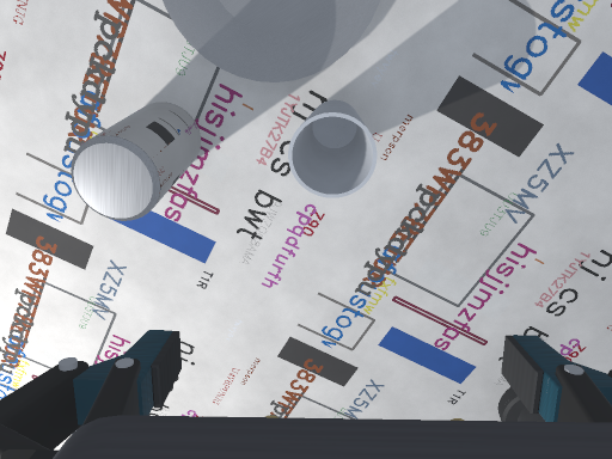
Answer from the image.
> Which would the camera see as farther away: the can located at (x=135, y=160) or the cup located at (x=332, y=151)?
The cup is the more distant one.
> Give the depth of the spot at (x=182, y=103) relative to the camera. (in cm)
The spot at (x=182, y=103) sits about 44.9 cm away.
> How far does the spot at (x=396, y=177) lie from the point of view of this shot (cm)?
Looks like 46.6 cm.
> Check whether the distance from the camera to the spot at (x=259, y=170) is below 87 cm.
yes
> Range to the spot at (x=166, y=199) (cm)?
About 49.3 cm from the camera.
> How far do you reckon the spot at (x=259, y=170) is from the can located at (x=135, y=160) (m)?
I'd say 0.148 m.
